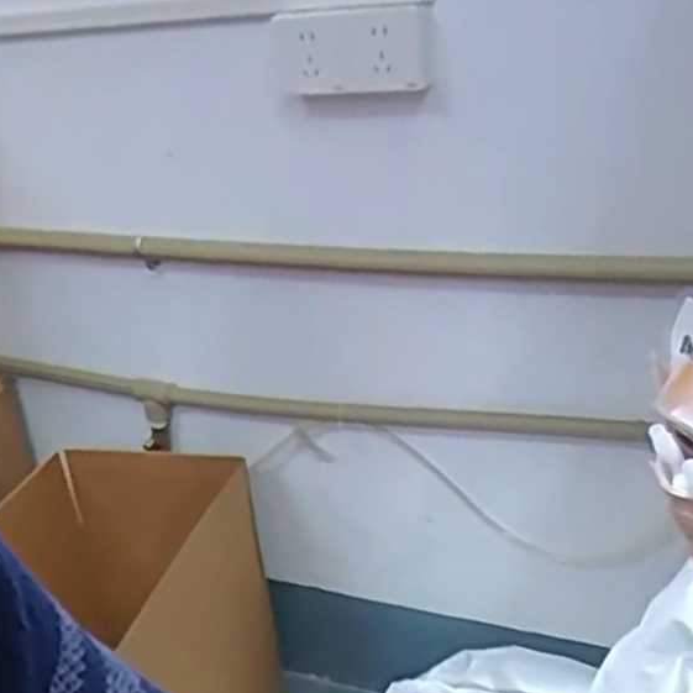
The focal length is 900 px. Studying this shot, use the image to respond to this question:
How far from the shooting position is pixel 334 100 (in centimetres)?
104.1

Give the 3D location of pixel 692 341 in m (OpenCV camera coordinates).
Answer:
(0.286, -0.004, 0.745)

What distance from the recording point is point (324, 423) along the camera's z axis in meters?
1.23

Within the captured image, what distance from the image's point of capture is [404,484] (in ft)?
4.04

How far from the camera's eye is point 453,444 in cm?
117.2

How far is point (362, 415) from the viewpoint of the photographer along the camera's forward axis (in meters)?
1.21

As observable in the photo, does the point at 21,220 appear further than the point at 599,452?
Yes

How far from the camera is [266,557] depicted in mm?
1375

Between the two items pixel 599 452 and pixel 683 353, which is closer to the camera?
pixel 683 353

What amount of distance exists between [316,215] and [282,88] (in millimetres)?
169

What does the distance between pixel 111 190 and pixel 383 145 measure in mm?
412

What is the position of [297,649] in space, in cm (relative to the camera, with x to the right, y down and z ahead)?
(-7.9, 48.1, 142.8)

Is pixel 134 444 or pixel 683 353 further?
pixel 134 444

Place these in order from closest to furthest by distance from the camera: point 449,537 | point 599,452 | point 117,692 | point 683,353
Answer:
point 117,692 → point 683,353 → point 599,452 → point 449,537

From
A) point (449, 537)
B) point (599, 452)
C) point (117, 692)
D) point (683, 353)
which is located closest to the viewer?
point (117, 692)

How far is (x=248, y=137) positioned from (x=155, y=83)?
161 millimetres

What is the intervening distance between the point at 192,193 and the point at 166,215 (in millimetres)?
56

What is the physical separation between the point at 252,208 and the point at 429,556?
0.54 meters

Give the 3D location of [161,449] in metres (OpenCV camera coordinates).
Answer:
(-0.272, 0.150, 1.317)

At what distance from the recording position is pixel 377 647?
136.0 centimetres

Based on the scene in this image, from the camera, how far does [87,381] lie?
1350mm

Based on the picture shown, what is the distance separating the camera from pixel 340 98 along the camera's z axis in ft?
3.40

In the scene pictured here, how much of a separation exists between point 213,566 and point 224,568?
1.13 inches
